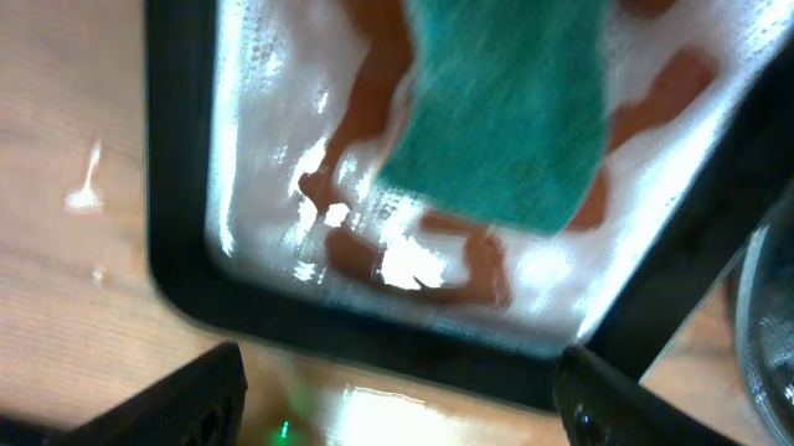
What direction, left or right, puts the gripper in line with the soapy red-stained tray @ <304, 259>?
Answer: The soapy red-stained tray @ <304, 259>? left.
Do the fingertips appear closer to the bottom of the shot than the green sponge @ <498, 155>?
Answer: Yes.
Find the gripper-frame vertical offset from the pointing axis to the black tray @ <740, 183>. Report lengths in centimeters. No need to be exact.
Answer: Shift 3 centimeters up.
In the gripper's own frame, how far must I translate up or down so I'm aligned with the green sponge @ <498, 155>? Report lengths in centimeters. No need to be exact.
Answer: Shift 4 centimeters up.
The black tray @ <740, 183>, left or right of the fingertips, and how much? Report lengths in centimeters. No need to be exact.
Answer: It's 11 centimeters to the right.
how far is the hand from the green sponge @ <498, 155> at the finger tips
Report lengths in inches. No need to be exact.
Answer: 3 inches.
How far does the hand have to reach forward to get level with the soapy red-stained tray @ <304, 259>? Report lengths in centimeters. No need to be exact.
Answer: About 8 centimeters.
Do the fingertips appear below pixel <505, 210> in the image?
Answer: Yes.
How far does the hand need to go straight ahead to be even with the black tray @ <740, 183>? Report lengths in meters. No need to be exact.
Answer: Something like 0.05 meters.
